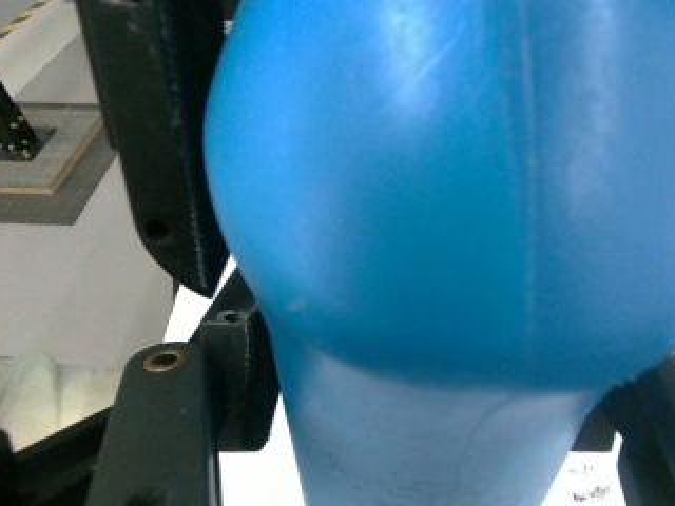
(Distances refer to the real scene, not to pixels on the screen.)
Find the distance between the spot at (254, 391) and the spot at (574, 173). Answer: 6.0 centimeters
Find the depth of the spot at (254, 391). Answer: 7.9 centimeters
Distance from camera: which is greater, the spot at (547, 321) or the spot at (144, 342)? Answer: the spot at (144, 342)
Give the range difference of the spot at (39, 251) relative to the spot at (486, 327). Answer: 114.8 centimeters
Distance of the spot at (574, 173) from camera < 8 centimeters? Reply YES or NO. Answer: YES
How far does the spot at (72, 36) lie from the point of view of this shot? Answer: 204.2 centimeters
